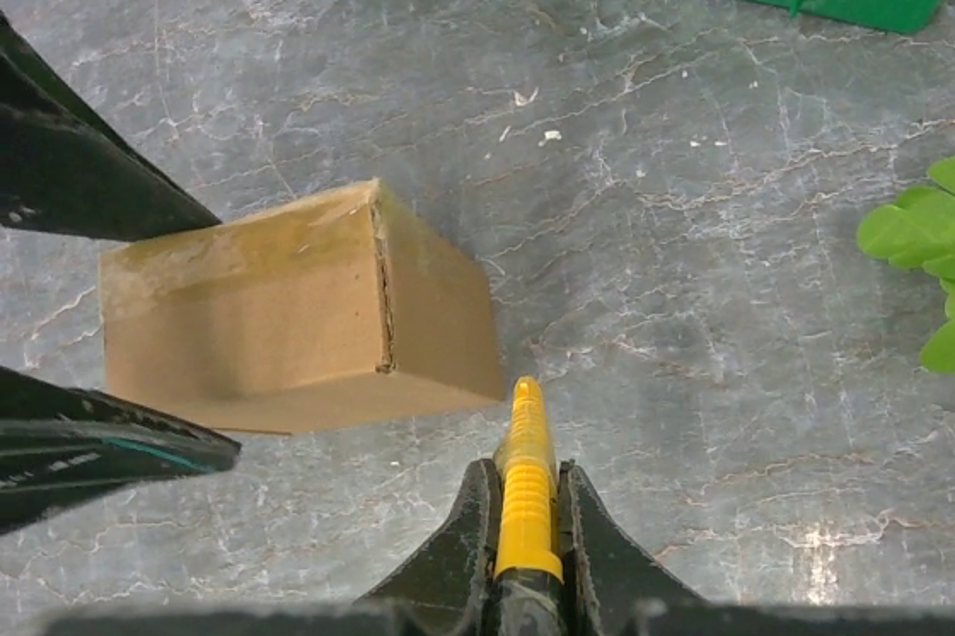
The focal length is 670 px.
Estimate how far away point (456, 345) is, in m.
0.252
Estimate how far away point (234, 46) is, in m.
0.358
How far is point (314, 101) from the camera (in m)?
0.340
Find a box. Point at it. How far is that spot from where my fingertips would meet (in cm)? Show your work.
Where the fingertips would meet: at (532, 483), depth ≈ 14.9 cm
Box: at (312, 314), depth ≈ 20.7 cm
Forward = object depth - fingertip depth = 20.7 - 14.9 = 5.8 cm
Right of the fingertips ≈ -6.9 cm
Down from the fingertips ≈ -4.5 cm
Total distance = √(forward² + right² + down²) = √(5.8² + (-6.9)² + (-4.5)²) = 10.1 cm
